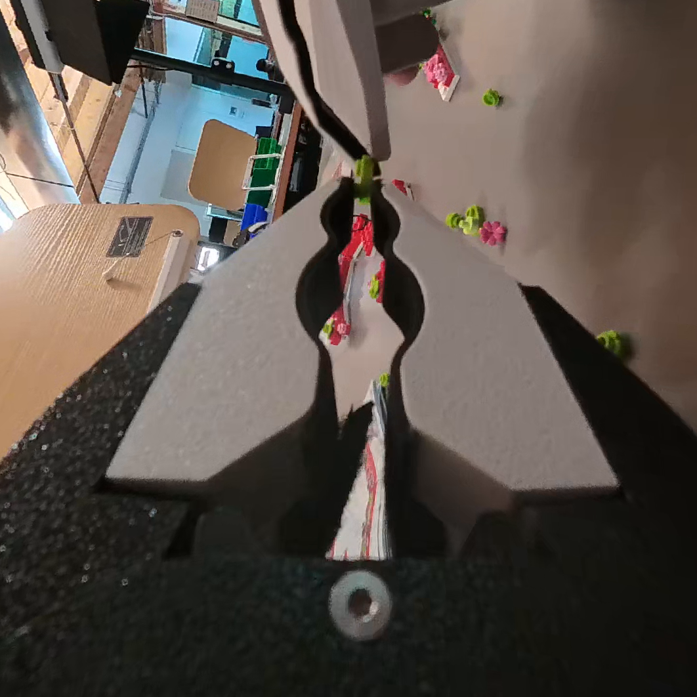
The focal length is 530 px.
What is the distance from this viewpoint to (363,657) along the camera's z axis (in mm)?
53

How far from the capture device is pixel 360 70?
0.427 feet

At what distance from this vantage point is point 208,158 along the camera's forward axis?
199.4cm

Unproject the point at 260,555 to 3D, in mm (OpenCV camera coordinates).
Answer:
(-9, 21, 63)

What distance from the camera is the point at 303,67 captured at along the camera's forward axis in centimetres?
15.4

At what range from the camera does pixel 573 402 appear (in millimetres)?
77

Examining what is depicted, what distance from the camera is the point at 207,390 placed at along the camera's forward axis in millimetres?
79

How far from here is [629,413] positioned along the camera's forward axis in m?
0.076

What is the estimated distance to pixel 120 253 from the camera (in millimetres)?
624

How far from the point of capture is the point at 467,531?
7.7cm

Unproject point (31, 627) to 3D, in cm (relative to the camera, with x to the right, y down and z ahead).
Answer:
(-3.0, 2.5, 5.8)

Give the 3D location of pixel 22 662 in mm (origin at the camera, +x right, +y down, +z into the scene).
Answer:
(-28, 26, 53)
